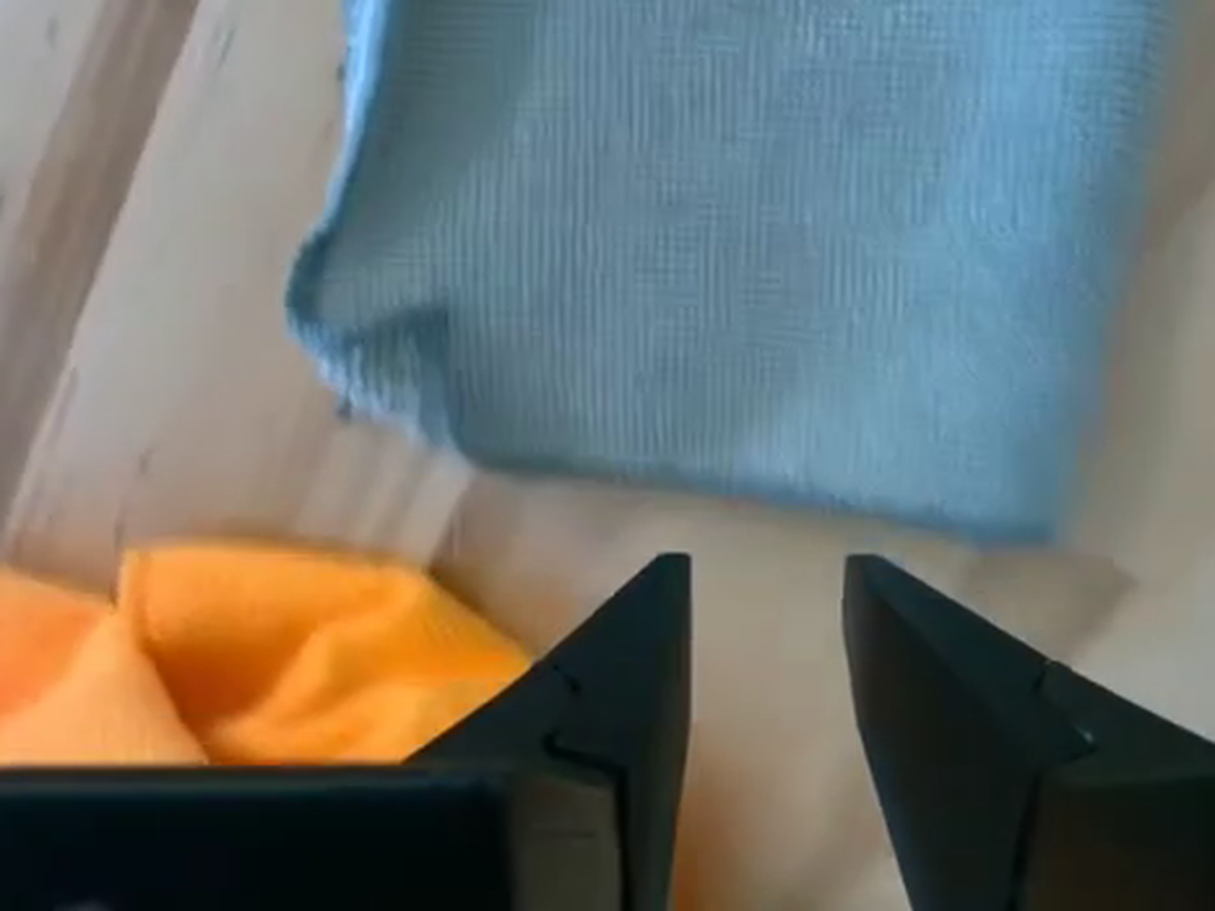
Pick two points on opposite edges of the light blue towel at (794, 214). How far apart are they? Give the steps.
True size ~ 14.4 cm
Endpoints: (347, 149), (1124, 263)
Apparent size = sqrt((1124 - 347)**2 + (263 - 149)**2) = 785 px
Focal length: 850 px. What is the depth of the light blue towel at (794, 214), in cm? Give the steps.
Depth = focal length * true size / apparent size = 850 * 14.4 / 785 = 15.6 cm
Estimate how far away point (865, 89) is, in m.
0.149
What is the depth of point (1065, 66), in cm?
14.5
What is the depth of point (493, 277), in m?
0.162
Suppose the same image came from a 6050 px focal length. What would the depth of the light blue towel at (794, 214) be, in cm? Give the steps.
Depth = focal length * true size / apparent size = 6050 * 14.4 / 785 = 111.0 cm
